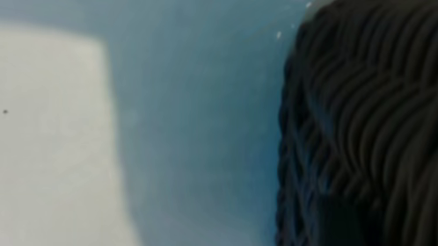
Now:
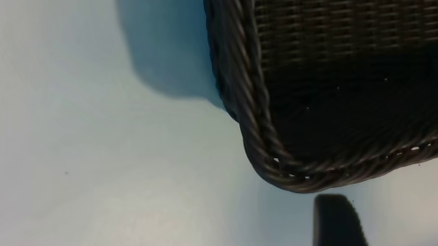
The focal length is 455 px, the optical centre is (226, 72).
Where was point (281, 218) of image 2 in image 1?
out of view
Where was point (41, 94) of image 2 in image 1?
out of view
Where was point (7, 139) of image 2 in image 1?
out of view
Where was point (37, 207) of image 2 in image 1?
out of view
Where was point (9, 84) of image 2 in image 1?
out of view
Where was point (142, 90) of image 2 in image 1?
out of view
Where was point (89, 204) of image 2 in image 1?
out of view
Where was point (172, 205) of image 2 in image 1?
out of view
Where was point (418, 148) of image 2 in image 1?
out of view
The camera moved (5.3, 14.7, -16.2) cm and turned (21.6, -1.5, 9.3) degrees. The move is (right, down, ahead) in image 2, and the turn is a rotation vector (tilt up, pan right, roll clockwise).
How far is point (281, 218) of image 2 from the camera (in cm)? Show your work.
Match in image 1: out of view, so can't triangulate
Estimated depth ≈ 21.8 cm
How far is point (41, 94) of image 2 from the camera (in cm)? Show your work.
Match in image 1: out of view, so can't triangulate
Estimated depth ≈ 16.9 cm
